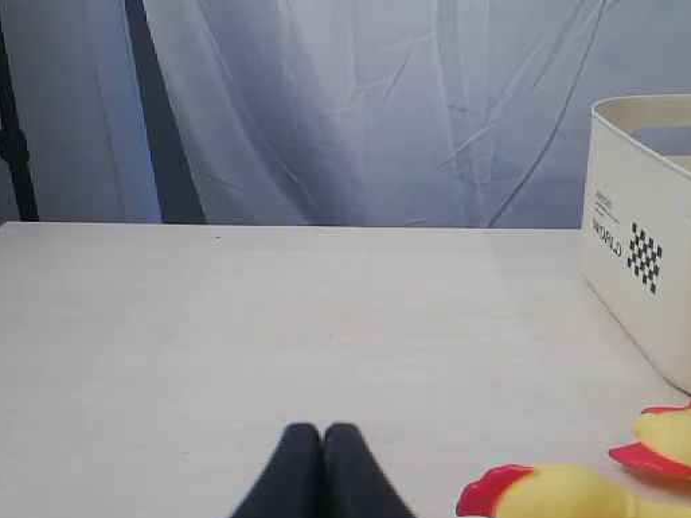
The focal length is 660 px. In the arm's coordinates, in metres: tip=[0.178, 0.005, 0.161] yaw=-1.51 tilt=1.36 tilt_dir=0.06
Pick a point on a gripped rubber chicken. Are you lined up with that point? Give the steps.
Gripped rubber chicken: at (690, 443)
Going straight down, the gripper lands: below the picture
Gap right in the picture ~ 0.192 m
Gap up in the picture ~ 0.168 m
Picture right, in the arm's axes = (cos(yaw), sin(yaw)) = (cos(-1.51), sin(-1.51)) = (0.061, -0.998)
Picture up, in the arm's axes = (-sin(yaw), cos(yaw)) = (0.998, 0.061)
Move = gap right * picture right + gap up * picture up = 0.192 * (0.061, -0.998) + 0.168 * (0.998, 0.061) = (0.179, -0.181) m
Goal = tip + move = (0.178, 0.005) + (0.179, -0.181) = (0.357, -0.176) m
Length of the move = sqrt(0.179**2 + (-0.181)**2) = 0.255 m
Lined up (within 0.02 m)? 0.255 >= 0.02, so no
